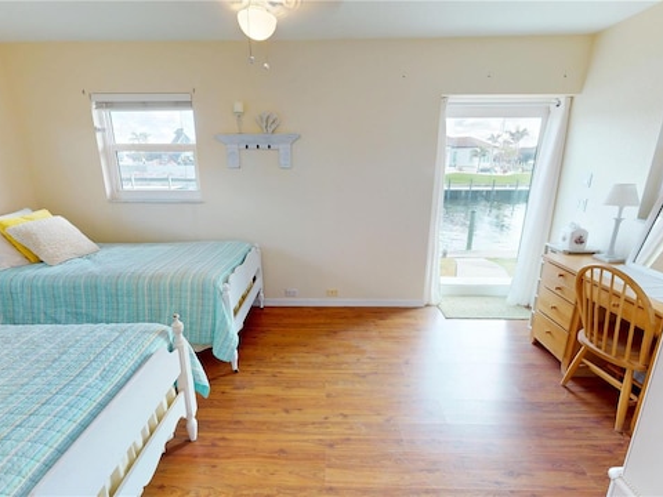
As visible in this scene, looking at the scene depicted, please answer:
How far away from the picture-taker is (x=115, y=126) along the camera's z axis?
293 centimetres

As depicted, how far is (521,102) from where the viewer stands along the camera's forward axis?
9.78 feet

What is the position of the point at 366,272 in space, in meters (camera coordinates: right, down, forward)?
(0.34, 0.24, 3.22)

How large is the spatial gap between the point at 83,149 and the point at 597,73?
4.26 metres

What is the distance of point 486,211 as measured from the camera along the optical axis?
334 centimetres

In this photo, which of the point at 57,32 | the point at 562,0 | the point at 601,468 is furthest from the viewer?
the point at 57,32

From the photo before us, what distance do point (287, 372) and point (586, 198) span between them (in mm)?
2663

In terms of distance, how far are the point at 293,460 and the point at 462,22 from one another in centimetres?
296

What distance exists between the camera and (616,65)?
95.1 inches

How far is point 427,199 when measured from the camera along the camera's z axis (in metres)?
3.02

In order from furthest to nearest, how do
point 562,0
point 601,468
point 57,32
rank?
point 57,32 > point 562,0 > point 601,468

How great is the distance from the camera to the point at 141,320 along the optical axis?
2124 mm

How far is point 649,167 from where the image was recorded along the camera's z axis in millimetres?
2161

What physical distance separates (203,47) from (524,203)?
3214mm

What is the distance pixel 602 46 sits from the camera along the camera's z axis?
2534 millimetres

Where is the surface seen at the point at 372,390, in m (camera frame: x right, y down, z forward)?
(0.25, 0.90, 2.10)

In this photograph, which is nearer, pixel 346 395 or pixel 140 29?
pixel 346 395

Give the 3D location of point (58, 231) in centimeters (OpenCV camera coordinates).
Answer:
(-208, -13, 246)

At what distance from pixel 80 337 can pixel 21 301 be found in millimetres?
1145

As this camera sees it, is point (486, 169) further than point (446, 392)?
Yes

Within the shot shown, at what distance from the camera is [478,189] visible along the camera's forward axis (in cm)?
325

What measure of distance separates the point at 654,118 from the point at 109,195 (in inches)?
165
